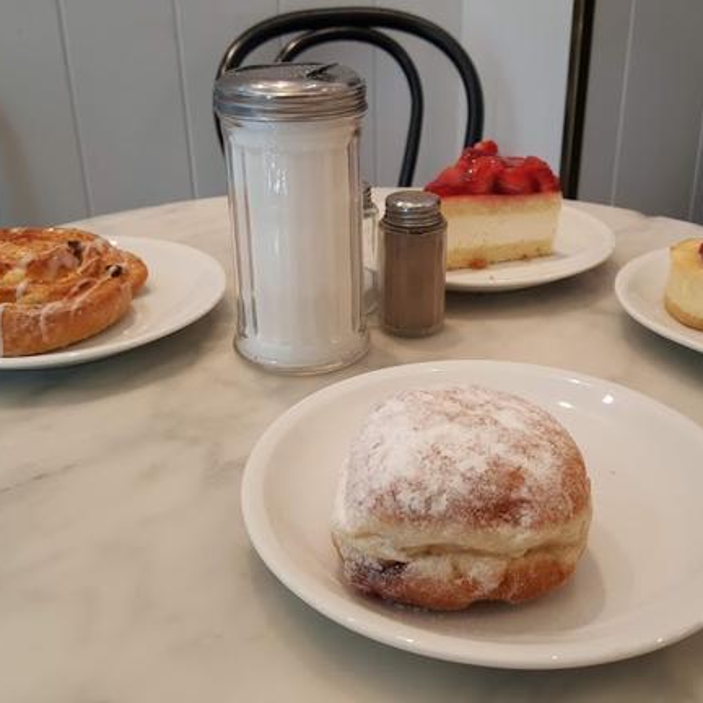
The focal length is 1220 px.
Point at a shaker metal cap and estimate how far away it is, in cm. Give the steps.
Pixel: (290, 91)
Edge pixels: (213, 93), (363, 91)
Apparent size = sqrt((363 - 213)^2 + (93 - 91)^2) = 150 px
Physical size: about 6.6 cm
Depth = focal length * physical size / apparent size = 1220 * 6.6 / 150 = 53.7 cm
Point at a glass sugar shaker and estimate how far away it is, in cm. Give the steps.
Pixel: (295, 210)
Edge pixels: (285, 64), (305, 370)
Apparent size = sqrt((305 - 285)^2 + (370 - 64)^2) = 307 px
Physical size: about 14.2 cm
Depth = focal length * physical size / apparent size = 1220 * 14.2 / 307 = 56.4 cm
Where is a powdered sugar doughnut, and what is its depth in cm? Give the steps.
Pixel: (459, 500)
Edge pixels: (336, 510), (586, 490)
Apparent size = sqrt((586 - 336)^2 + (510 - 490)^2) = 251 px
Physical size: about 8.6 cm
Depth = focal length * physical size / apparent size = 1220 * 8.6 / 251 = 41.8 cm
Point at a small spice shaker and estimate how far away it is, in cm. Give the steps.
Pixel: (412, 264)
Edge pixels: (412, 191), (412, 336)
Apparent size = 336 - 191 = 145 px
Physical size: about 7.2 cm
Depth = focal length * physical size / apparent size = 1220 * 7.2 / 145 = 60.6 cm
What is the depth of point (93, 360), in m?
0.592
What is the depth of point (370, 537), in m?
0.418
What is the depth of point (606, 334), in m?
0.627
